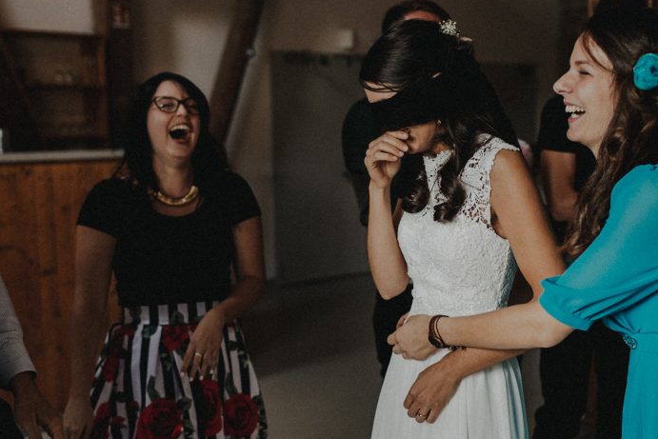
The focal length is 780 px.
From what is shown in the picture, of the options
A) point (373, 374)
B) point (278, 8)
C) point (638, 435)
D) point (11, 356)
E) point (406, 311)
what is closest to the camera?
point (638, 435)

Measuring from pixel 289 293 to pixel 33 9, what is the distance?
323 cm

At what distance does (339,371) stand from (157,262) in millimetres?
2926

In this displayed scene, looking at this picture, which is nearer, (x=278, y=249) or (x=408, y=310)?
(x=408, y=310)

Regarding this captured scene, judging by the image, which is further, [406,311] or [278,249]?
[278,249]

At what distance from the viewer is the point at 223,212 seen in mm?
2364

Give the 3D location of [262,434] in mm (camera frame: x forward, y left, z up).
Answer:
(2295, 193, -629)

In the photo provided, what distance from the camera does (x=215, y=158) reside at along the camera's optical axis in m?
2.44

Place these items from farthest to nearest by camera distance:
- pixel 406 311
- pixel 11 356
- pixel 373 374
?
pixel 373 374, pixel 406 311, pixel 11 356

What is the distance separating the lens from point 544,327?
4.56ft

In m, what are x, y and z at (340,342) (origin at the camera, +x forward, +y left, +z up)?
(5.69, -0.09, -0.90)

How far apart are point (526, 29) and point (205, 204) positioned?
26.2 ft

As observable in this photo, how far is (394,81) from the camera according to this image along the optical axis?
5.50 feet

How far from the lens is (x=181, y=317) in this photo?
2.28 m

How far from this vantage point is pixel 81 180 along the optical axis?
4.47 m

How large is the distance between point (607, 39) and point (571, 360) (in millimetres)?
1492

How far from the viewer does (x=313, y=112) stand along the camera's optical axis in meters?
7.72

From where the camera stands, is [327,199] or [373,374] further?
[327,199]

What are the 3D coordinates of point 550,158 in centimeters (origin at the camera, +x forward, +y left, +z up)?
(267, -77, 21)

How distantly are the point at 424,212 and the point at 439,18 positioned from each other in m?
0.89

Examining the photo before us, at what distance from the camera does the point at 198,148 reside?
242 centimetres

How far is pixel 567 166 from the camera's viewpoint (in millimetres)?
2664

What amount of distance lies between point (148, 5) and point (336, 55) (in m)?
2.02
